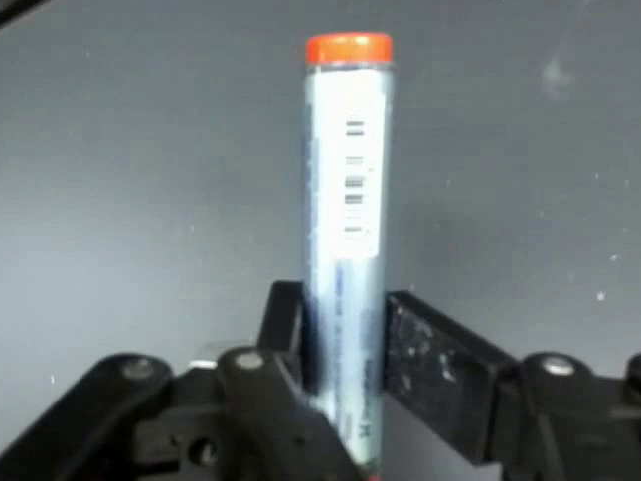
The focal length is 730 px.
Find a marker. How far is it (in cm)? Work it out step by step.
Pixel: (349, 56)
Edges: (306, 256), (382, 256)
Apparent size = 382 - 306 = 76 px
True size ≈ 1.6 cm
Depth = focal length · true size / apparent size = 730 · 1.6 / 76 = 15.4 cm
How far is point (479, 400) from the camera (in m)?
0.12
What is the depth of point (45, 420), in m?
0.11
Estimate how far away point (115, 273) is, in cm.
24.9
